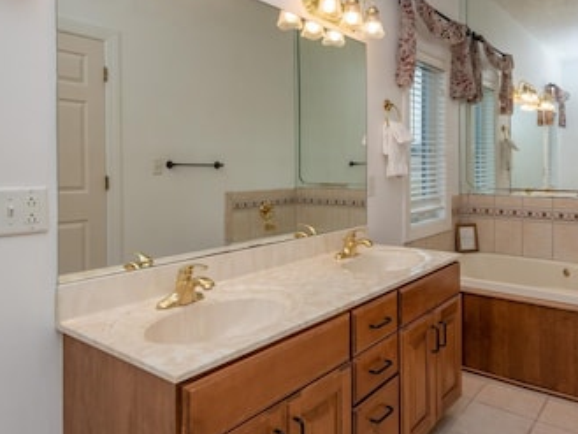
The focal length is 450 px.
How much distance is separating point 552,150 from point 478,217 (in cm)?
75

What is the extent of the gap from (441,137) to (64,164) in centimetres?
255

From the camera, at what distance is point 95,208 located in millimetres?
1439

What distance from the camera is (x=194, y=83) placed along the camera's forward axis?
5.59 ft

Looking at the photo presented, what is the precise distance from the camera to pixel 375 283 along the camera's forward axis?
1672 mm

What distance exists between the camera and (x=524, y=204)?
3.23 m

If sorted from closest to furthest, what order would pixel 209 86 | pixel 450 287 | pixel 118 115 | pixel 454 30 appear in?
pixel 118 115
pixel 209 86
pixel 450 287
pixel 454 30

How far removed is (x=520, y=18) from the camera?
3.30 metres

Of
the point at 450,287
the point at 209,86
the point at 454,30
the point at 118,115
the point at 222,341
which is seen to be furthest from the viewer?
the point at 454,30

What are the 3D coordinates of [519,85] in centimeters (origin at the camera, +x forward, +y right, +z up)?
(333, 183, 104)

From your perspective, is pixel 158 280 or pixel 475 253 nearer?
pixel 158 280

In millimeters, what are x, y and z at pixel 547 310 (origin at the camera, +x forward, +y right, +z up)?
(2437, 1470, -523)

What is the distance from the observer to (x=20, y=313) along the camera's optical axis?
1299mm

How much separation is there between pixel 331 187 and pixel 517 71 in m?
2.17

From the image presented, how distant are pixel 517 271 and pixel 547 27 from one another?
1920 mm

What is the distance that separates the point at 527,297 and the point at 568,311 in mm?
214

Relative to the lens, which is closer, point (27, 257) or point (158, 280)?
point (27, 257)

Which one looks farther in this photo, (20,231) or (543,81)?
(543,81)

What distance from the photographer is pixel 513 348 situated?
257 cm

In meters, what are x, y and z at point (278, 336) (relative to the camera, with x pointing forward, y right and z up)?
(1.23, -0.02, -0.31)

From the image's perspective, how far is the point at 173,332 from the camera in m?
1.44

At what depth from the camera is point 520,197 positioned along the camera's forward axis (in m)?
3.25

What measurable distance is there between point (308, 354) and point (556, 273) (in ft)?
8.49
